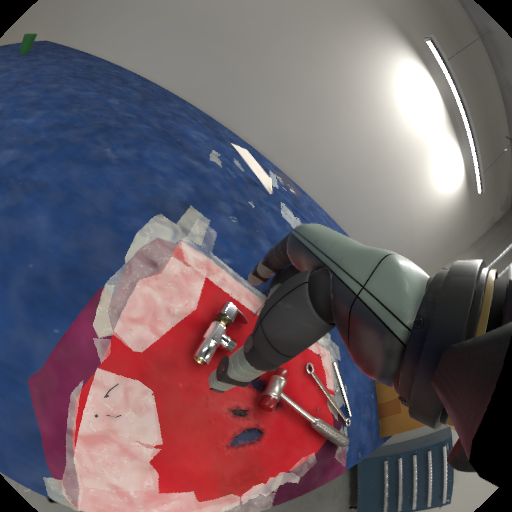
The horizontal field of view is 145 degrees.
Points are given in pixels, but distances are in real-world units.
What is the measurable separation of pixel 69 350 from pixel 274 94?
112.8 cm

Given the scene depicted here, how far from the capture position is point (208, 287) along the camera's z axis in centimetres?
27.6

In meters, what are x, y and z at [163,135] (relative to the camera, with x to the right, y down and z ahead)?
(-0.245, -0.320, 0.433)

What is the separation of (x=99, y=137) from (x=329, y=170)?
1.109 metres

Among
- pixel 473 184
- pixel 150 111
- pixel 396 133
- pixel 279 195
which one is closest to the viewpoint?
pixel 150 111

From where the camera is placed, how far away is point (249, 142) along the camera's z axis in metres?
0.960

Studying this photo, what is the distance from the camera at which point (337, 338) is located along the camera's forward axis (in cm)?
44.8

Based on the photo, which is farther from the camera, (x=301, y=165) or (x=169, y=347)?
(x=301, y=165)

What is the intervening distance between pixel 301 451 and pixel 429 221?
5.980ft

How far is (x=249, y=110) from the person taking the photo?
83.5 cm

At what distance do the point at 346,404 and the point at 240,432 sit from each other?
27.4 centimetres

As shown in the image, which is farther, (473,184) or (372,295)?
(473,184)

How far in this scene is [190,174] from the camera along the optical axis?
0.413 metres

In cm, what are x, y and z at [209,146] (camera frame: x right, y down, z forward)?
(-15.1, -35.6, 58.2)

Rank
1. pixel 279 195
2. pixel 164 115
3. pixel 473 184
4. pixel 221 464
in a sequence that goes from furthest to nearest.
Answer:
1. pixel 473 184
2. pixel 279 195
3. pixel 164 115
4. pixel 221 464

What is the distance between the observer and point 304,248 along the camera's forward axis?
0.119m

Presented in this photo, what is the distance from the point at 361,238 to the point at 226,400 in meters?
1.504

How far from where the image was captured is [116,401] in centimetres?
11.8

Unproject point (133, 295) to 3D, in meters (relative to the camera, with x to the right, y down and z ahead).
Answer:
(-0.137, 0.044, 0.195)

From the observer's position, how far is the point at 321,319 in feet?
0.285

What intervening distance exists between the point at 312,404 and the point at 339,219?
4.059 ft

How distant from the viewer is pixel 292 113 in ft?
2.752

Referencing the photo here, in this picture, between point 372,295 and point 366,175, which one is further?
point 366,175
